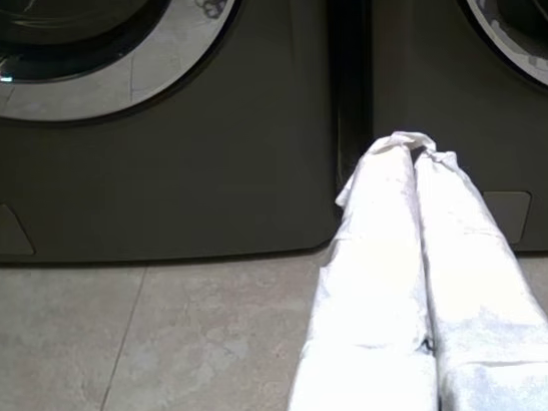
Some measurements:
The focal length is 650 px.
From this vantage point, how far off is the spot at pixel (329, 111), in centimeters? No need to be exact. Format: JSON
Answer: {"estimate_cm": 90}
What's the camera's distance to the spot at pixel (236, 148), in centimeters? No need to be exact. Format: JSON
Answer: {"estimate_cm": 93}
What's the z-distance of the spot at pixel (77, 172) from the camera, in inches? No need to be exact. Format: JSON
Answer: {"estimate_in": 38}
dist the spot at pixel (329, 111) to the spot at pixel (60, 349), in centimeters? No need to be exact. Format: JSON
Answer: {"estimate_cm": 54}
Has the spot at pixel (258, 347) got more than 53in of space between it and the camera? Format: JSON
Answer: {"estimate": false}
